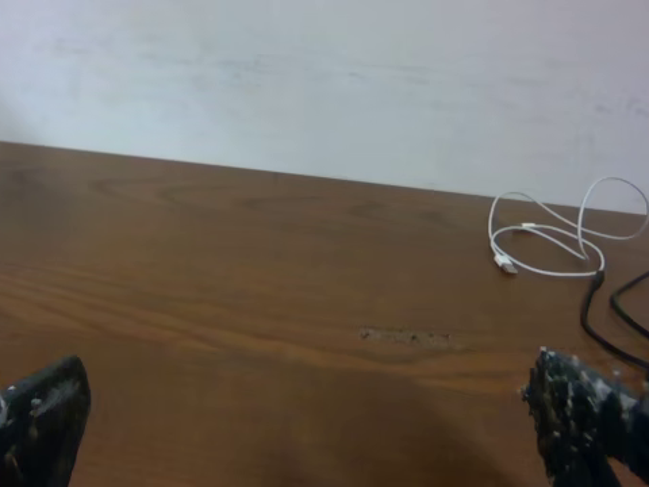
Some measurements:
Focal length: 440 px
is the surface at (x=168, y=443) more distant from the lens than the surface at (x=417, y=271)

no

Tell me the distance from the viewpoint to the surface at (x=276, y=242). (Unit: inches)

18.5 in

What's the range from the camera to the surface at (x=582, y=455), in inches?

3.4 in

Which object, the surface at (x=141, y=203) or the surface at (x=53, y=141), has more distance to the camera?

the surface at (x=53, y=141)

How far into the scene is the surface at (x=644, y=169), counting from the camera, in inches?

22.9 in

